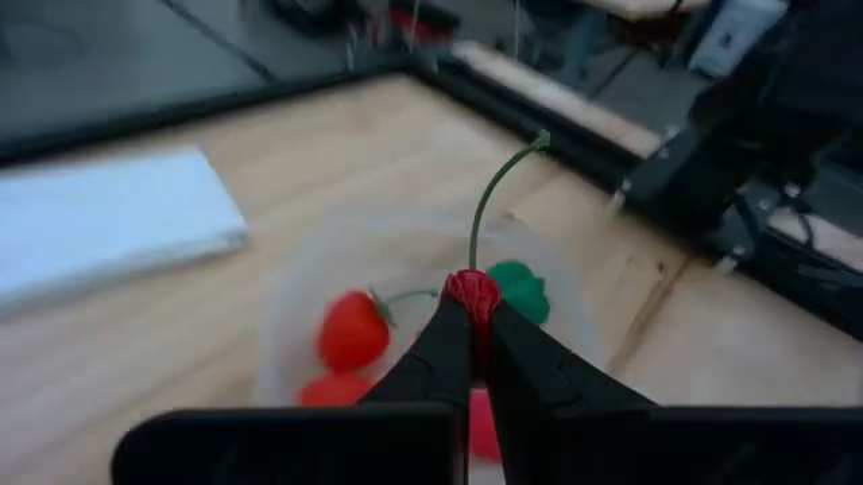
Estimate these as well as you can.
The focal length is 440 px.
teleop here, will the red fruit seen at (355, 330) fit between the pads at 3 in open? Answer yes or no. yes
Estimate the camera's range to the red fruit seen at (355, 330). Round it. around 22 cm
